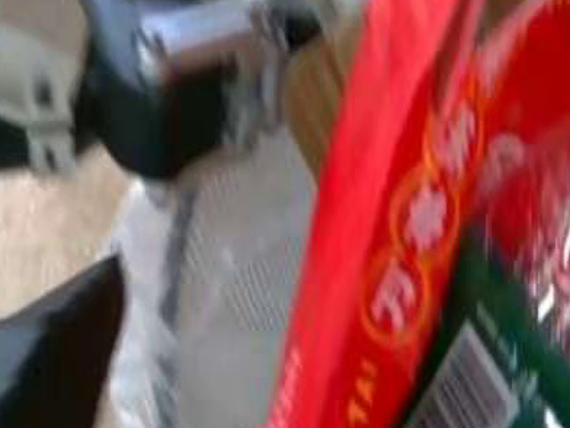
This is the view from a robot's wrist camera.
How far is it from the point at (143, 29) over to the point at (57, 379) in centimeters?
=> 13.8 centimeters.
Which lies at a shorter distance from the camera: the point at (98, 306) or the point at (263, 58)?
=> The point at (98, 306).
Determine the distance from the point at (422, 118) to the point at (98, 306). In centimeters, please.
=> 7.9 centimeters.
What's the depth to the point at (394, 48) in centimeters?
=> 16.8 centimeters.
